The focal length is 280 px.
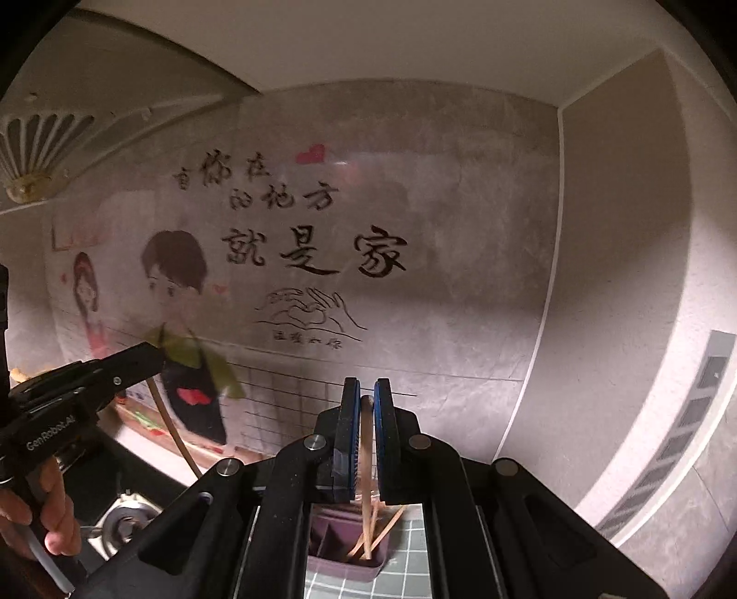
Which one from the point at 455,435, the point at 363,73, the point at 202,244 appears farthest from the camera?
the point at 455,435

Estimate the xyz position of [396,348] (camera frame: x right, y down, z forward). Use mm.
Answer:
(35, 42, 339)

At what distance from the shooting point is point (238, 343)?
0.378 metres

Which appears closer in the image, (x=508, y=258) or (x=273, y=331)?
(x=508, y=258)

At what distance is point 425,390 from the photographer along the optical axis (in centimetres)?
35.2

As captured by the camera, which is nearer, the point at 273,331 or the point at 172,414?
the point at 273,331

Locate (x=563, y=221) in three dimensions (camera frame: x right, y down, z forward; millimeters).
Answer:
(220, -104, 251)

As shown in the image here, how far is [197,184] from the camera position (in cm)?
31.1

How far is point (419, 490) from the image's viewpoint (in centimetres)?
6.5

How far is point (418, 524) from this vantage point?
0.423 m

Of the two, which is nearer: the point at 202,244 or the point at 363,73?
the point at 363,73

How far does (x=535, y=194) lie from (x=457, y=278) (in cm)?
13.5

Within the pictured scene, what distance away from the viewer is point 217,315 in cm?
37.0

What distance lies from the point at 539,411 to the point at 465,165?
11.35 inches

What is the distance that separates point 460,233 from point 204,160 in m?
0.345

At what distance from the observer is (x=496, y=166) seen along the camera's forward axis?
0.252 metres

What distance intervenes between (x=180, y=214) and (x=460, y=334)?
418mm

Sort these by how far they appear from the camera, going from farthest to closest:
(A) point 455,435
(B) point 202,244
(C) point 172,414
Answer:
(C) point 172,414, (A) point 455,435, (B) point 202,244

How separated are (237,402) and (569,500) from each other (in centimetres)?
47.2

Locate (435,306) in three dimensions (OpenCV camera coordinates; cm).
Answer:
(7.8, -0.8, 31.4)

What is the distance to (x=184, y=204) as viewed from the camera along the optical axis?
324mm

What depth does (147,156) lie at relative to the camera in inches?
12.12

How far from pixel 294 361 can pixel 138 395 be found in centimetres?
48.4
